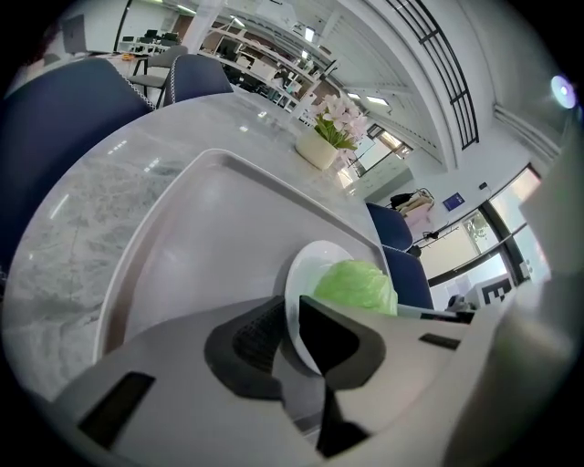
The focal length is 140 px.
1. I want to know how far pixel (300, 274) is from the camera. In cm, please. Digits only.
13.3
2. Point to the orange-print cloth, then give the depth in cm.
Orange-print cloth not visible.
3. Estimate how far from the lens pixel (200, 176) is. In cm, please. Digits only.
13.0
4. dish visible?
Yes.
